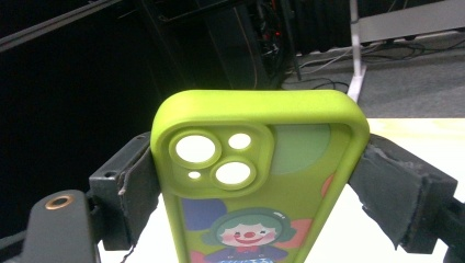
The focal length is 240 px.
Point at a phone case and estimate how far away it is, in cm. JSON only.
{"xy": [257, 150], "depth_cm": 7.9}
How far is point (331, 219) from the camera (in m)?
0.305
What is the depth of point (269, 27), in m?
1.891
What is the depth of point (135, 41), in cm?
134.9
